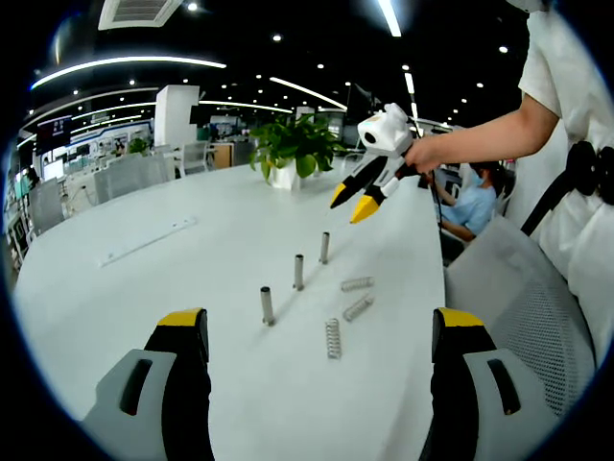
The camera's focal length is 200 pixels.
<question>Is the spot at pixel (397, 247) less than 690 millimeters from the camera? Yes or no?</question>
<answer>yes</answer>
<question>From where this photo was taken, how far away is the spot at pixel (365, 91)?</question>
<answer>around 1688 millimeters</answer>
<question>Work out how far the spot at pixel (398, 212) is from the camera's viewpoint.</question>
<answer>around 649 millimeters</answer>
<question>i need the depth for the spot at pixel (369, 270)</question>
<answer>around 350 millimeters</answer>
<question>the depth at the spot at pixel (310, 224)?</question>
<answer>around 506 millimeters</answer>
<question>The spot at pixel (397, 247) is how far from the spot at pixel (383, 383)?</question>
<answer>around 320 millimeters</answer>
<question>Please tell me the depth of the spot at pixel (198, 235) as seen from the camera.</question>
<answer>around 400 millimeters</answer>
